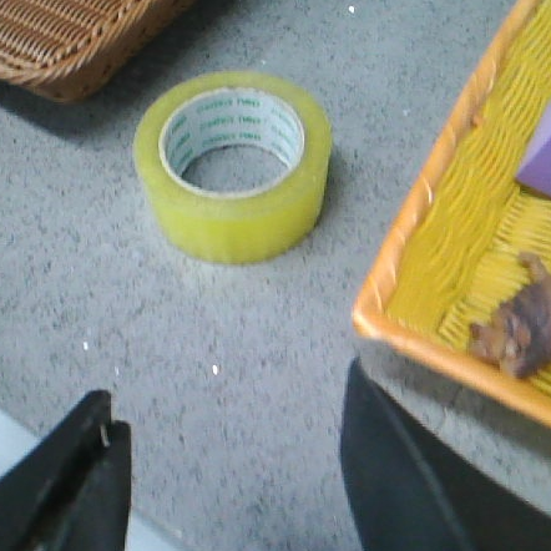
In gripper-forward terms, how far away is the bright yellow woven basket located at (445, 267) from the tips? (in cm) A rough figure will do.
Roughly 19 centimeters

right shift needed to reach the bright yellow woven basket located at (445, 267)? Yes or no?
Yes

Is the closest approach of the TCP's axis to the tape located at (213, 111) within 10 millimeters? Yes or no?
No

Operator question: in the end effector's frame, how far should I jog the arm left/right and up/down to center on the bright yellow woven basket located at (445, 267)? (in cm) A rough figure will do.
11 centimeters to the right, 4 centimeters down

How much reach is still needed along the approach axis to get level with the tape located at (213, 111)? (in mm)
Roughly 286 millimeters

